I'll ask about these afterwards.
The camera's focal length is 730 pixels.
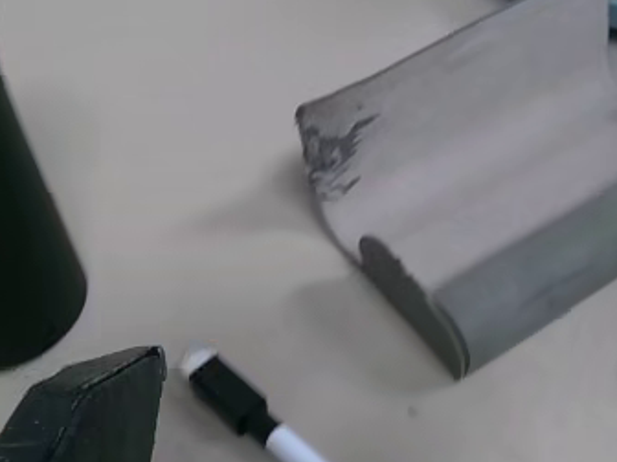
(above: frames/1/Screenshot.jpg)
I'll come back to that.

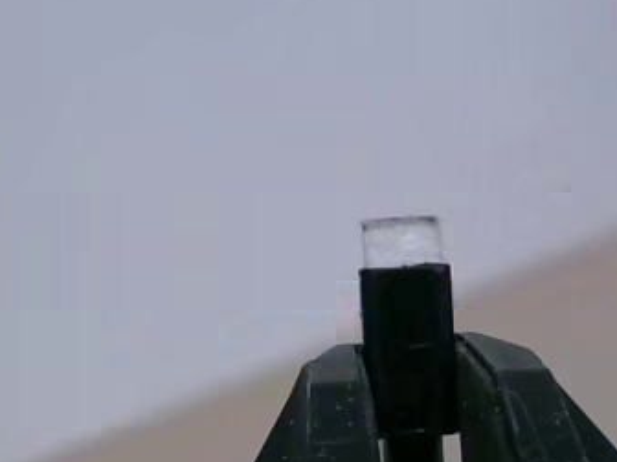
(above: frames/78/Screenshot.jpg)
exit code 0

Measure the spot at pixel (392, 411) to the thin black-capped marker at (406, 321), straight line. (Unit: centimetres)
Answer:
1.3
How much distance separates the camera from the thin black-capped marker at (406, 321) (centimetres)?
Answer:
9.8
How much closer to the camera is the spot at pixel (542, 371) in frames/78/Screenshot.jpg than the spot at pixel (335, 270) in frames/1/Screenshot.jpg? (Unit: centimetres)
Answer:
16.7
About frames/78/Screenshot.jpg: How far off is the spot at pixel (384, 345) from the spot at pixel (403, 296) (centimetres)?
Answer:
0.7
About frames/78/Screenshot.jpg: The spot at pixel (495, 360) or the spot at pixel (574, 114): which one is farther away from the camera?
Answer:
spot at pixel (574, 114)
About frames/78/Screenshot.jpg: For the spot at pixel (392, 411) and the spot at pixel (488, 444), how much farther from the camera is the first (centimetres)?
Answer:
2.4
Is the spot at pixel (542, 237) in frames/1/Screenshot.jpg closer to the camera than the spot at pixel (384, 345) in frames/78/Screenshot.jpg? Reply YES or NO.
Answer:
NO
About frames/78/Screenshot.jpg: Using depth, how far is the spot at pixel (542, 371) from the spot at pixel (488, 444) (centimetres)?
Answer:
1.3
